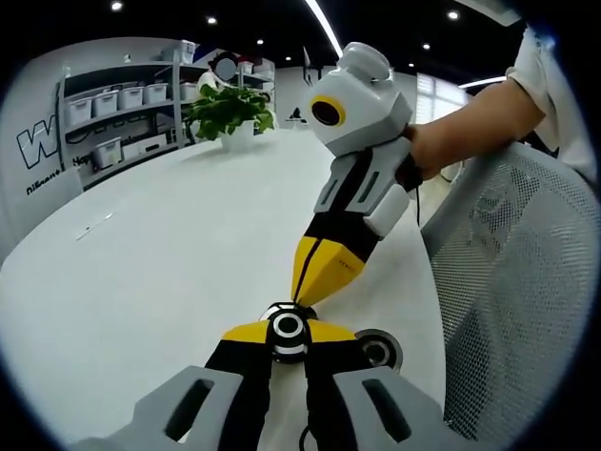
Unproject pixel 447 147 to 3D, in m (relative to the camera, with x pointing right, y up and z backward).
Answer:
(0.141, 0.076, -0.146)

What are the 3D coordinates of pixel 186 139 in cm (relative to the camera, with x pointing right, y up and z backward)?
(-149.1, 113.2, -216.8)

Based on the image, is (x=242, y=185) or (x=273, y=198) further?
(x=242, y=185)

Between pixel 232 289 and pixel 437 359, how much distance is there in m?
0.187

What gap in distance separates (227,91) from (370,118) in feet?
2.543

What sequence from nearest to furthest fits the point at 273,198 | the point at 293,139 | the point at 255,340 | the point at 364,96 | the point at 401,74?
the point at 255,340 < the point at 364,96 < the point at 273,198 < the point at 293,139 < the point at 401,74

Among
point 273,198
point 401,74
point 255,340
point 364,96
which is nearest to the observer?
point 255,340

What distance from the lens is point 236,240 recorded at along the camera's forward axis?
0.777 feet

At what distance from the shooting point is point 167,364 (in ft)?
0.321

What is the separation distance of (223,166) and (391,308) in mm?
567

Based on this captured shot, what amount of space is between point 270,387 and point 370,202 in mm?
132

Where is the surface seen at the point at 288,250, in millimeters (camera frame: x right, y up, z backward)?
(-14, -27, -222)

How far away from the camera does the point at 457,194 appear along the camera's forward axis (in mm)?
221

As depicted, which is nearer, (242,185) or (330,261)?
(330,261)

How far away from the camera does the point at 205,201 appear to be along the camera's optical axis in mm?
340

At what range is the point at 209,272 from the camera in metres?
0.188

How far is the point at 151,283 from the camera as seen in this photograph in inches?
6.52

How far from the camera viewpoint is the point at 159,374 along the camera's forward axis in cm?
8.9

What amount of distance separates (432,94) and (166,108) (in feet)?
19.988

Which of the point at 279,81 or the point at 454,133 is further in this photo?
the point at 279,81

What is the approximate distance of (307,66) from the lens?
61.68 inches

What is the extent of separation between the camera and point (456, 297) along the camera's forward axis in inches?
6.21

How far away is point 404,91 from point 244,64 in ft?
13.610
